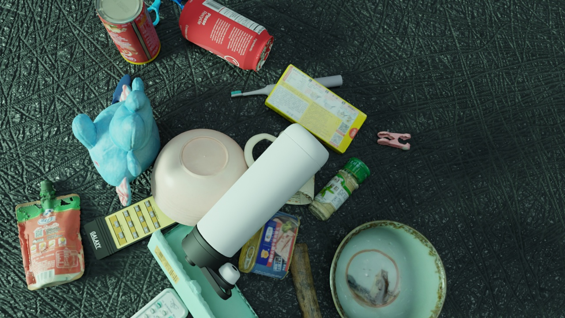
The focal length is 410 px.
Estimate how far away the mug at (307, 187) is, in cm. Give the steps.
Opposite edges: (249, 139), (312, 202)
Physical span ≈ 13.4 cm
Span in pixels = √((312 − 249)² + (202 − 139)²) = 89 px
Depth = focal length × physical span / span in pixels = 410 × 13.4 / 89 = 61.7 cm
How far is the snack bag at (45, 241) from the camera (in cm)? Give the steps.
Opposite edges: (44, 180), (57, 285)
Physical span ≈ 15.2 cm
Span in pixels = √((57 − 44)² + (285 − 180)²) = 106 px
Depth = focal length × physical span / span in pixels = 410 × 15.2 / 106 = 58.8 cm
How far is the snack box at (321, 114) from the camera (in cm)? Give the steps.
Opposite edges: (277, 82), (355, 135)
Physical span ≈ 15.3 cm
Span in pixels = √((355 − 277)² + (135 − 82)²) = 94 px
Depth = focal length × physical span / span in pixels = 410 × 15.3 / 94 = 66.7 cm
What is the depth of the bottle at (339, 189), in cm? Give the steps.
Opposite edges: (363, 162), (314, 215)
Physical span ≈ 11.4 cm
Span in pixels = √((363 − 314)² + (215 − 162)²) = 72 px
Depth = focal length × physical span / span in pixels = 410 × 11.4 / 72 = 64.9 cm
